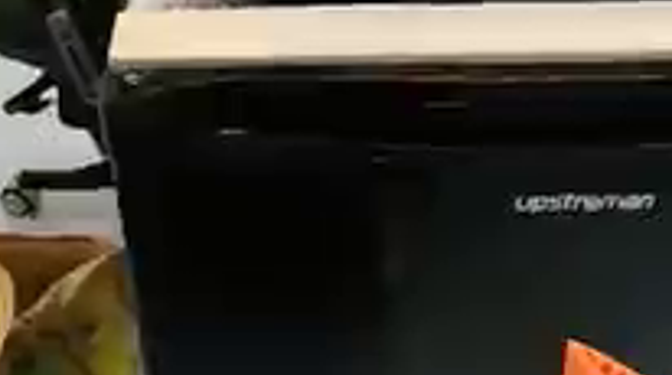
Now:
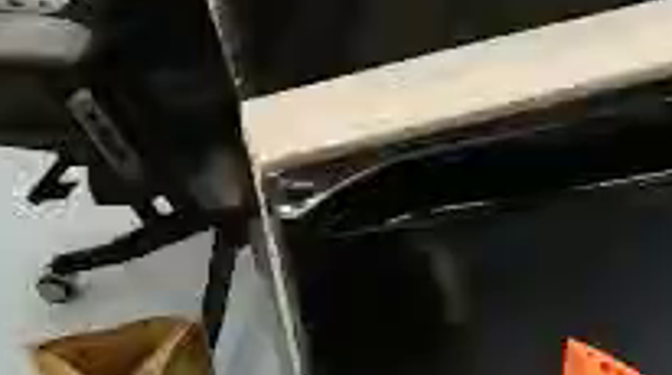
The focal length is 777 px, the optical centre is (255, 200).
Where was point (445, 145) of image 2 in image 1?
[263, 76]
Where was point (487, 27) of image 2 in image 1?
out of view
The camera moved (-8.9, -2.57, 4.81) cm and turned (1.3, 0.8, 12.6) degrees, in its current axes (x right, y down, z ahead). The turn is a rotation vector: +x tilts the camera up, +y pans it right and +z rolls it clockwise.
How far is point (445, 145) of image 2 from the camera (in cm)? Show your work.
Same point in image 1: (263, 76)
Lens distortion: small
Without the rotation = (263, 76) rotated by (-1.3, -0.8, -12.6) degrees = (227, 96)
Parallax in x = 227 - 445 = -218 px
Pixels from centre = 227 - 255 = -28 px
Depth = (focal length · move right - pixels from centre · move ahead) / parallax = (777 · (-8.9) - (-28) · 4.81) / (-218) = (-6915.3 - (-134.68)) / (-218) = -6780.62 / (-218) = 31.1 cm
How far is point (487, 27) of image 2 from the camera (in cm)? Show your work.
Same point in image 1: out of view, so can't triangulate
Depth by eye ≈ 36.9 cm
